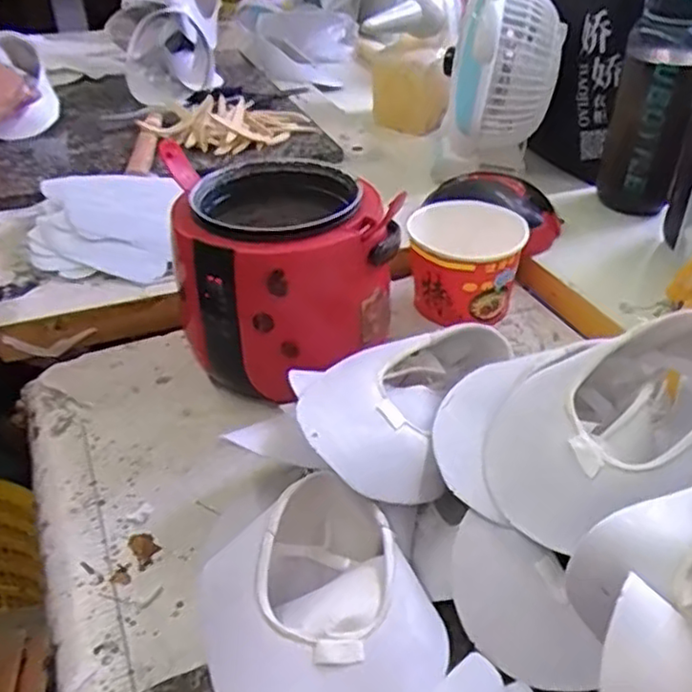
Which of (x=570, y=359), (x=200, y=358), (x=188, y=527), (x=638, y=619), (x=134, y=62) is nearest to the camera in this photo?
(x=638, y=619)

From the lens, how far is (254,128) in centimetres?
103.9

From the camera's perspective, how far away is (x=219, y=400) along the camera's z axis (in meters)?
0.64

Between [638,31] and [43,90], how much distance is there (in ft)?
2.97

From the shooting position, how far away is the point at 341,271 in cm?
55.7

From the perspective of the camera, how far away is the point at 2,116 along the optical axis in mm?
1019

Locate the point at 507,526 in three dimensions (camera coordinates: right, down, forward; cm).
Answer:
(9.7, 10.9, 41.5)

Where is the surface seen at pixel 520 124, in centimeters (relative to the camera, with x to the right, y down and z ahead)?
(24.6, -31.0, 98.3)

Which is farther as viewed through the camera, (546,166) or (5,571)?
(5,571)

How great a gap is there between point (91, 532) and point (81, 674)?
113mm

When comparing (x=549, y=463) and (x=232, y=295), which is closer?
(x=549, y=463)

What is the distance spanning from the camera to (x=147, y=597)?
1.535ft

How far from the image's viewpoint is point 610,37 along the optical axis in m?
0.92

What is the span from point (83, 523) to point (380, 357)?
25.3 cm

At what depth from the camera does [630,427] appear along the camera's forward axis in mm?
413

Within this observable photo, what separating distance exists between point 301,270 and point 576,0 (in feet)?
2.36

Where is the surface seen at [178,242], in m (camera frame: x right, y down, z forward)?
(-0.139, -0.086, 0.601)

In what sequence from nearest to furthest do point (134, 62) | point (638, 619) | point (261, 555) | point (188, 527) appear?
1. point (638, 619)
2. point (261, 555)
3. point (188, 527)
4. point (134, 62)

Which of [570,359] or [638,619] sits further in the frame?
[570,359]

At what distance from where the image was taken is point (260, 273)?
53.9cm

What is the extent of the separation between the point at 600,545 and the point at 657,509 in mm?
32

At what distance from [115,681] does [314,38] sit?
141.9 cm

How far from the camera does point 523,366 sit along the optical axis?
0.48 m
